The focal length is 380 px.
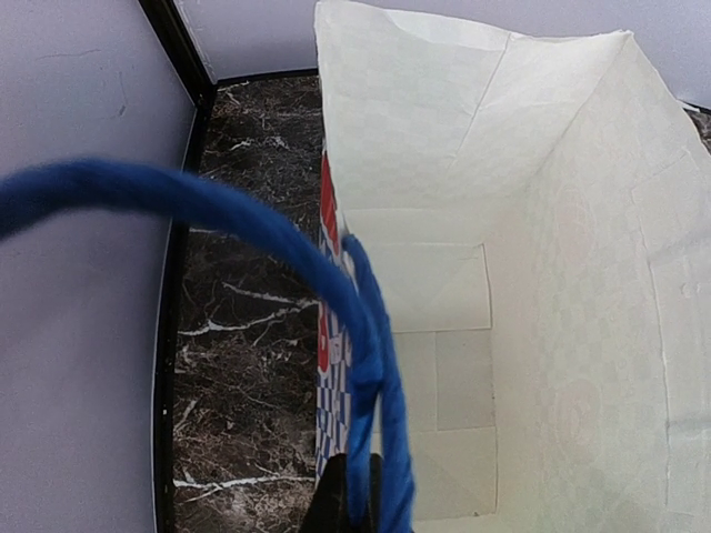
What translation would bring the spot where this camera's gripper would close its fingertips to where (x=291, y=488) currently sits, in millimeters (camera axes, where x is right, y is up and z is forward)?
(-55, -157, 229)

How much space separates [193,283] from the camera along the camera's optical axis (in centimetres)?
39.4

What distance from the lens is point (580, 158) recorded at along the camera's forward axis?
184mm

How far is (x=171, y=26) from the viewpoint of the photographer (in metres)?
0.390

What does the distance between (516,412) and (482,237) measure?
15.6cm

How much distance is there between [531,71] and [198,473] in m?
0.425

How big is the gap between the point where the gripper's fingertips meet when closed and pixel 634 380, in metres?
0.143

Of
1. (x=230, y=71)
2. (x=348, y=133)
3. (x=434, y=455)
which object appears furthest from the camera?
(x=230, y=71)

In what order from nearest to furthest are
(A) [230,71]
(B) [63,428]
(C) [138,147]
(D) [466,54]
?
(D) [466,54]
(B) [63,428]
(C) [138,147]
(A) [230,71]

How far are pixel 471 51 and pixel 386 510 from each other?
16.9 cm

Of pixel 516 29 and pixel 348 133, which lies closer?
pixel 348 133

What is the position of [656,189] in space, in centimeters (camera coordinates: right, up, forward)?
(13.9, 3.5, 13.0)

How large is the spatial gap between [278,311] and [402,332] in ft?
0.411

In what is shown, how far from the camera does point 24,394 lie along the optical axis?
0.208 metres

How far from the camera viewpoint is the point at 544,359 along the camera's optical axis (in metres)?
0.235

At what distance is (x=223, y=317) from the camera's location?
0.380m

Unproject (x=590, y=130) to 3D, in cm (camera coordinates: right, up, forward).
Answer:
(13.4, 7.6, 17.1)

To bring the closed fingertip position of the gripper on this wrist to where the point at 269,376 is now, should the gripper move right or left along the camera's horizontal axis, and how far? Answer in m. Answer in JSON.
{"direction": "left", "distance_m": 0.077}

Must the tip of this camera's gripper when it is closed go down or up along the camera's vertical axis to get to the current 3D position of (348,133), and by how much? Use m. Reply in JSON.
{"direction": "up", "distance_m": 0.126}

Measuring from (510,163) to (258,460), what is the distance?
13.20 inches

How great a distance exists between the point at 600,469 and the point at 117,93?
0.516 meters

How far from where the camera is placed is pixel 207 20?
0.411 m

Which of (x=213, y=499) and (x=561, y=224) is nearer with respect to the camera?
(x=561, y=224)

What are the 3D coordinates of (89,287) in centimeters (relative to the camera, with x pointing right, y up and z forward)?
(-24.2, -1.8, 30.4)

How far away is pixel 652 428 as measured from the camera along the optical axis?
0.120 m

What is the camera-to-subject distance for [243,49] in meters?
0.466

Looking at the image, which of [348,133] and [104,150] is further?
[104,150]
